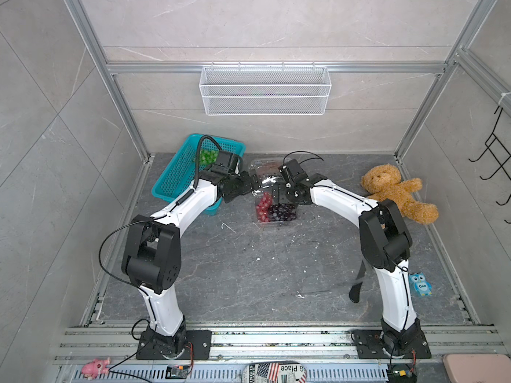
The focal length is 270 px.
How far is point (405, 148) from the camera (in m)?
1.214
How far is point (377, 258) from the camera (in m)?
0.562
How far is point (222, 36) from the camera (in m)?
0.863
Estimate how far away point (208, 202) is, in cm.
64.0
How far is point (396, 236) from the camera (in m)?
0.573
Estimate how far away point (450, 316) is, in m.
0.808
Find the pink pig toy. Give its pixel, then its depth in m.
(91, 370), 0.694 m
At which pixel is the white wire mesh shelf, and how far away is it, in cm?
(226, 94), 95.5 cm
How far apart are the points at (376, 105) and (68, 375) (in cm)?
132.8
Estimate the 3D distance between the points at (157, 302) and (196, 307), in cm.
30.8
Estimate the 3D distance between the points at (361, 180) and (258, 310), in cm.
65.7
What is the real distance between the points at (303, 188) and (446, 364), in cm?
60.4
